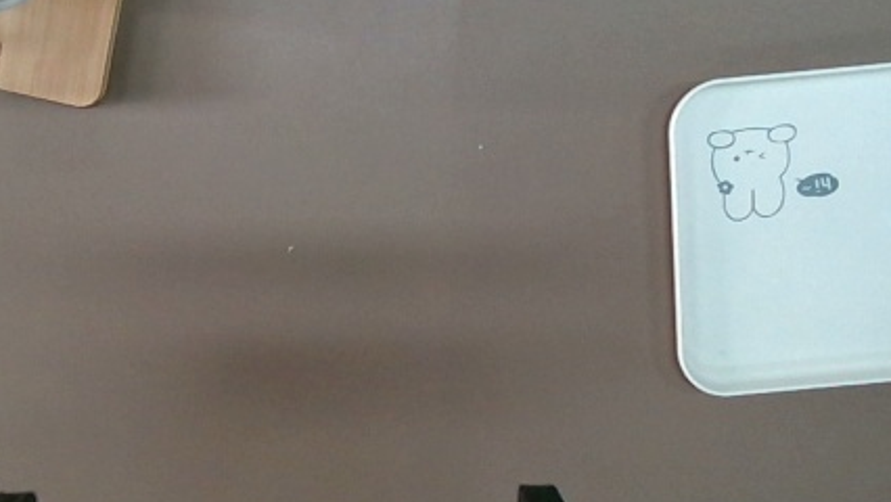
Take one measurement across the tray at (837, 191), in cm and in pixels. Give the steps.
True size: about 21.8 cm
Opposite edges: (826, 73), (853, 383)
Apparent size = sqrt((853 - 826)^2 + (383 - 73)^2) = 311 px
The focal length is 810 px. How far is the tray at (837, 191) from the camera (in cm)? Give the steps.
Distance = focal length * true size / apparent size = 810 * 21.8 / 311 = 56.8 cm
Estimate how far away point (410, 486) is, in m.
0.58
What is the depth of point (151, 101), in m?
0.55
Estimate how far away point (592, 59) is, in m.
0.54
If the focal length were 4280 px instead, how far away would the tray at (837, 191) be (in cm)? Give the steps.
Distance = focal length * true size / apparent size = 4280 * 21.8 / 311 = 300.0 cm
